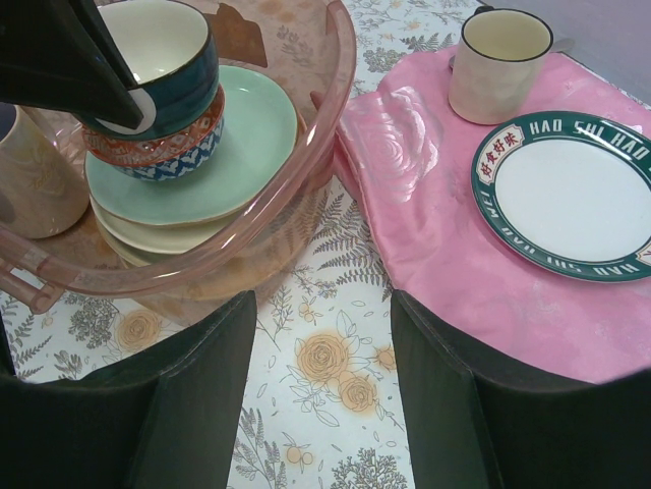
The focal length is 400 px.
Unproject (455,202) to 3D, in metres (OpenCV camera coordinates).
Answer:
(0.125, -0.045, 0.386)

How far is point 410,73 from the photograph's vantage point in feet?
1.519

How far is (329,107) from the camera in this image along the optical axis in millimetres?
260

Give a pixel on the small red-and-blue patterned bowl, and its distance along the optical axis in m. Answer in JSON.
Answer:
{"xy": [154, 148], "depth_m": 0.281}

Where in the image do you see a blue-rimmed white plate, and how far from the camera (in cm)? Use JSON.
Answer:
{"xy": [575, 195], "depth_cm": 38.9}

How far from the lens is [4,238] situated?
225 millimetres

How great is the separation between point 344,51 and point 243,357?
243 mm

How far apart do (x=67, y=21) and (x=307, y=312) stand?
0.261 m

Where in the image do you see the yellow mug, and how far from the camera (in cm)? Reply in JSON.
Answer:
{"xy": [36, 178], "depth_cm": 35.8}

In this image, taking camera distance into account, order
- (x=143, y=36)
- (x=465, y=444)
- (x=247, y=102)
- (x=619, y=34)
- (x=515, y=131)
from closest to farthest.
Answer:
(x=465, y=444) → (x=143, y=36) → (x=247, y=102) → (x=515, y=131) → (x=619, y=34)

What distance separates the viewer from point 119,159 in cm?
28.7

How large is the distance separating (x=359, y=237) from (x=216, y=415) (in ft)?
1.011

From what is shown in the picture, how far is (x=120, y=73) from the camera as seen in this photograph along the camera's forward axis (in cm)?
23.2

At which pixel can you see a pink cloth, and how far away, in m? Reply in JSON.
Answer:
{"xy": [458, 276], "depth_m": 0.351}

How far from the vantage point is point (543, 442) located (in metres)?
0.050

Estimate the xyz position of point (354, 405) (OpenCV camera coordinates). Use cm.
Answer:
(2.3, 12.5, 31.9)

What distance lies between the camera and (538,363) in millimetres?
318

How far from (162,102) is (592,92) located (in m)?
0.464

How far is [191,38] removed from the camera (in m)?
0.293

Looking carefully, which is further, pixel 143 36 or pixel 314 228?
pixel 314 228

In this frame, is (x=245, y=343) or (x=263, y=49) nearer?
(x=245, y=343)
